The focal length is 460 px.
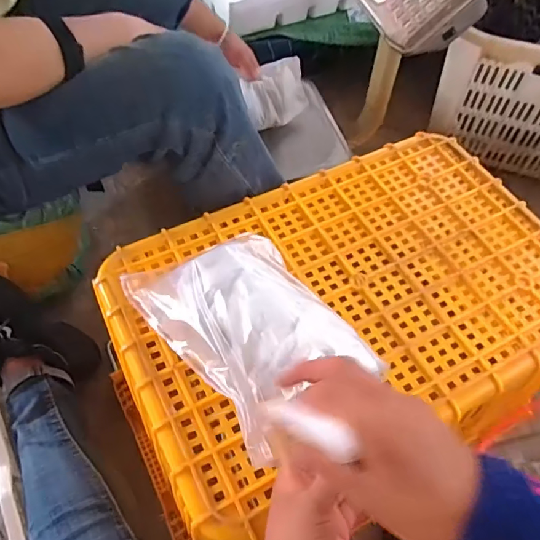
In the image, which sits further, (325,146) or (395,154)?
(325,146)

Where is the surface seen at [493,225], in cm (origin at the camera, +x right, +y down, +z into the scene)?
(27.0, -5.3, 55.4)

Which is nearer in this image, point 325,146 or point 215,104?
point 215,104

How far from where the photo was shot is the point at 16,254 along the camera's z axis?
680 millimetres

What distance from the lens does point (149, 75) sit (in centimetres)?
46.1

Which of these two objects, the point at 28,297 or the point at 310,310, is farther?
the point at 28,297

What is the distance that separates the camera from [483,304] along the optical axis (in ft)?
1.626

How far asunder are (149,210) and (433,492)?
763mm

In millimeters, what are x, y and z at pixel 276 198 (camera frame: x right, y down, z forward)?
(8, -87, 564)

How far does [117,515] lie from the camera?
47.8cm

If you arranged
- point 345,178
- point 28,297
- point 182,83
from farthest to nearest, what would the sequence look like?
point 28,297 > point 345,178 > point 182,83

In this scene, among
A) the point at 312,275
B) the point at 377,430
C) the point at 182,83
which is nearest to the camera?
the point at 377,430

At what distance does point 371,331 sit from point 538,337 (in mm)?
175

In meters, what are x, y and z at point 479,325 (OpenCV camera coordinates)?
(0.221, 0.059, 0.482)

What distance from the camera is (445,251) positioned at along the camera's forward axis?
531 mm

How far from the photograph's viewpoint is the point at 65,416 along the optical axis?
0.585 m

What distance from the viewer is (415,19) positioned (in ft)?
2.377

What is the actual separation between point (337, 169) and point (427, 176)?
11.6 centimetres

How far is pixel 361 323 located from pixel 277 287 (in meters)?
0.120

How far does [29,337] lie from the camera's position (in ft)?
2.269

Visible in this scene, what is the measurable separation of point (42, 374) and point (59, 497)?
17.9 centimetres

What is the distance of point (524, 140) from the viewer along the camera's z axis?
0.898 m

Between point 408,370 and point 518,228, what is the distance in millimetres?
243
